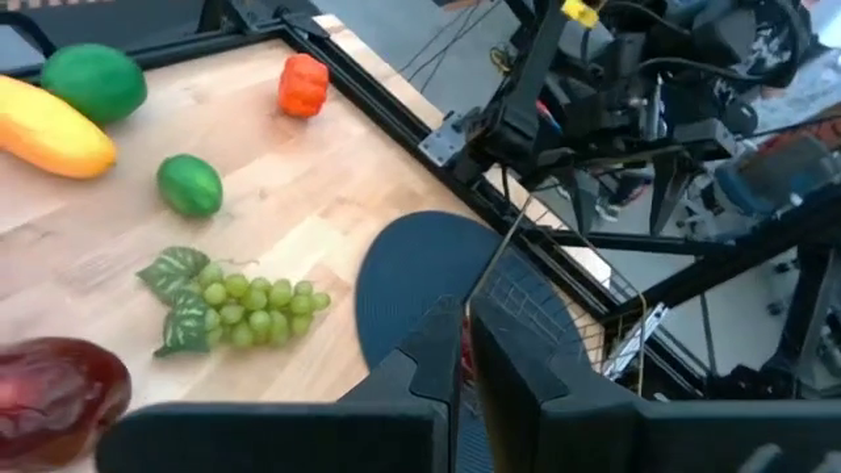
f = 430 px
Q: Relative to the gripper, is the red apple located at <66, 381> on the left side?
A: Yes
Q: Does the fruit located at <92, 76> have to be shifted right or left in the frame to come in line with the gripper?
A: right
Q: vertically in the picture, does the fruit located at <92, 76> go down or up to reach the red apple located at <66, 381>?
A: down
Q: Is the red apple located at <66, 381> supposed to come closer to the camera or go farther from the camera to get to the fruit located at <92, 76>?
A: farther
